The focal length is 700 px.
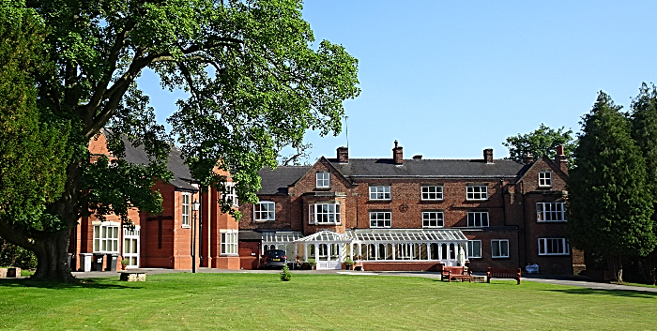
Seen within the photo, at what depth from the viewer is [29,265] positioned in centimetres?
3744

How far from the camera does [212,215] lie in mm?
51438

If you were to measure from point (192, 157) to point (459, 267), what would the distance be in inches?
717

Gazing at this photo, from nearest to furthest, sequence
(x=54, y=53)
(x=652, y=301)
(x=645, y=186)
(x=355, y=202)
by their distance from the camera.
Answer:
(x=54, y=53) → (x=652, y=301) → (x=645, y=186) → (x=355, y=202)

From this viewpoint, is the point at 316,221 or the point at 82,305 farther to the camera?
the point at 316,221

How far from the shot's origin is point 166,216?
4516cm

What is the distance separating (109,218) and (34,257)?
16.8 feet

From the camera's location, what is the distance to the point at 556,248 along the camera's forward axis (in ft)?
187

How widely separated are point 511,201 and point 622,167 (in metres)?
12.2

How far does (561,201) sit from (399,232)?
538 inches

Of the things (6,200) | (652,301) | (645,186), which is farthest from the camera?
(645,186)

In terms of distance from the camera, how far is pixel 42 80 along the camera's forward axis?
75.9 ft

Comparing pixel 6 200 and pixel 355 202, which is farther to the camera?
pixel 355 202

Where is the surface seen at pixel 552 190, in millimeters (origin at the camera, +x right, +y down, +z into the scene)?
(18784, 2126, 58562)

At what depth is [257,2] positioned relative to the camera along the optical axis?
80.0 ft

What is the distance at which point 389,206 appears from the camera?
59469 millimetres

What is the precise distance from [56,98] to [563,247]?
44495 millimetres

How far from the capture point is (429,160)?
6209 centimetres

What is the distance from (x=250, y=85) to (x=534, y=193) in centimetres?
3960

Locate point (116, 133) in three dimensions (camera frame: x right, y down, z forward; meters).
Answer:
(-8.70, -1.31, 28.70)

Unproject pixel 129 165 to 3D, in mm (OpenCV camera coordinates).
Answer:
(-7871, 0, 27672)

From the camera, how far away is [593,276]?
2087 inches

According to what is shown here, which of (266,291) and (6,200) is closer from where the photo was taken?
(6,200)
